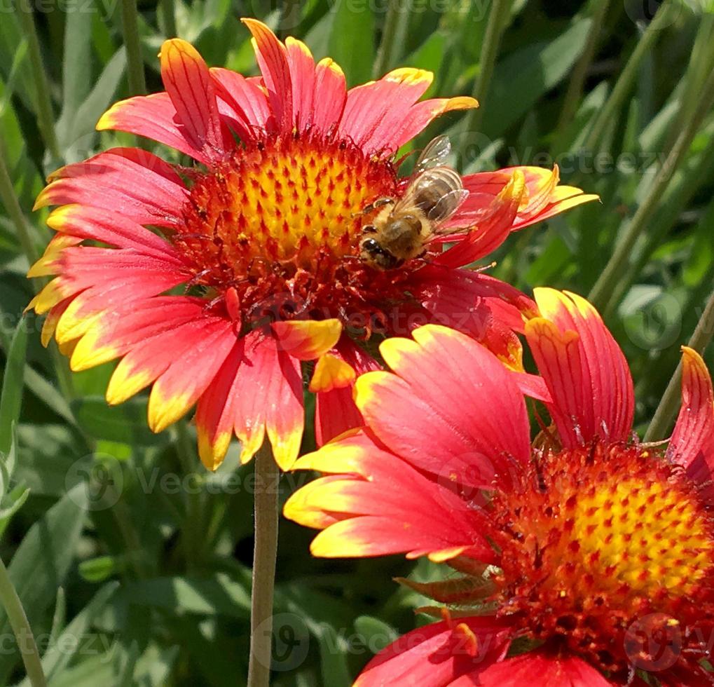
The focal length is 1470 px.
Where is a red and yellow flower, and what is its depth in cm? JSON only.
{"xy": [265, 246], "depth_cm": 16.8}
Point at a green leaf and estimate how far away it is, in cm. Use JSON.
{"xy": [193, 596], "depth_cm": 22.1}
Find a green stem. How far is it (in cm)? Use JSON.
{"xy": [263, 566], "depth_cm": 16.2}
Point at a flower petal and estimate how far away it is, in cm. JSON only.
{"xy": [381, 505], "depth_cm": 14.5}
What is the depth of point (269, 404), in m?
0.154
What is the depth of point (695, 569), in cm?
15.7
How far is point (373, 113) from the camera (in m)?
0.195
